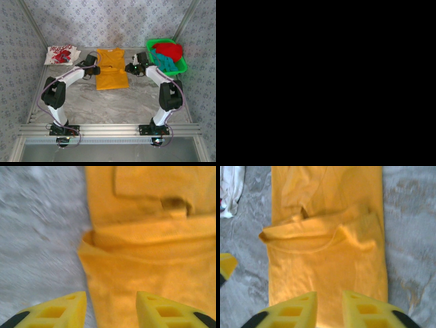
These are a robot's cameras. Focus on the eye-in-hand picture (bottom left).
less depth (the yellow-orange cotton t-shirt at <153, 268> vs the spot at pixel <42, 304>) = The spot at pixel <42, 304>.
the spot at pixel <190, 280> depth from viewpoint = 0.185 meters.
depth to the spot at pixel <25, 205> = 0.173 meters.
